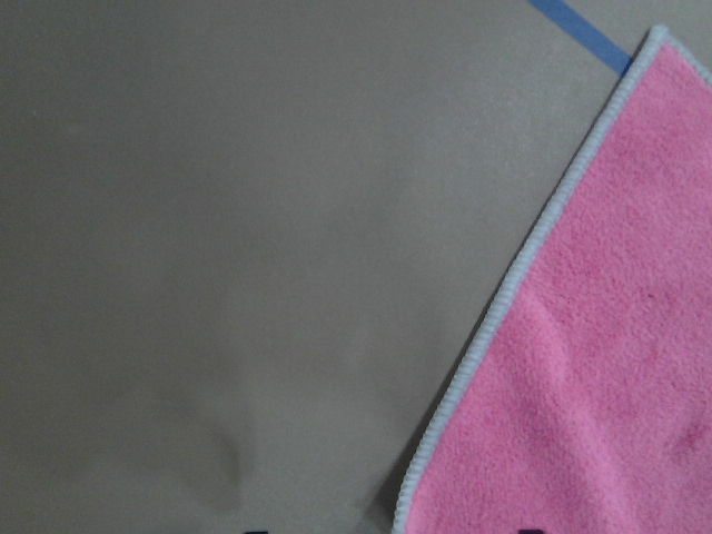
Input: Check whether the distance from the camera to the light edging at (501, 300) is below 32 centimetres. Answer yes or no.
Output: Yes.
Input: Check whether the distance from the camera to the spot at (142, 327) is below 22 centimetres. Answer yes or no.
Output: Yes.
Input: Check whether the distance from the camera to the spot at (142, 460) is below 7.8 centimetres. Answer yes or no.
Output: No.
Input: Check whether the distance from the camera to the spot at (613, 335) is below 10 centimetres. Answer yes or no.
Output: No.
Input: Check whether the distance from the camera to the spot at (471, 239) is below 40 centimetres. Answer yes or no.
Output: Yes.
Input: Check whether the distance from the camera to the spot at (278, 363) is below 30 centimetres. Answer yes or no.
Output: Yes.
